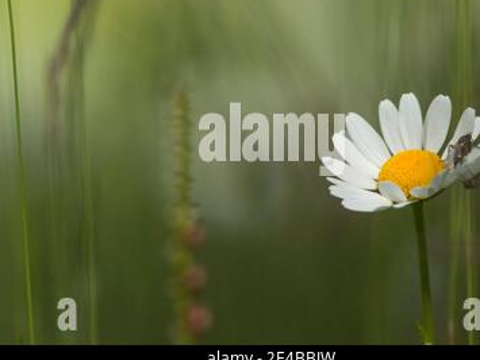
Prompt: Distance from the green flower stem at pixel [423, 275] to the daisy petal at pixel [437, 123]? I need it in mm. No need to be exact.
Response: Around 49 millimetres.

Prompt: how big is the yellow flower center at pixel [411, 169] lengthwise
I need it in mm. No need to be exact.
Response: close to 16 millimetres

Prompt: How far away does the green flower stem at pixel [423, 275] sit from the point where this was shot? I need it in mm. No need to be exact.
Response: Looks like 363 millimetres.

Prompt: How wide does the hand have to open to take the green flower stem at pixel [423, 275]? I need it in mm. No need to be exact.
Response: 2 millimetres wide.

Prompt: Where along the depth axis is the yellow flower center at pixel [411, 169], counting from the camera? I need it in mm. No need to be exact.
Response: It's about 385 millimetres away.

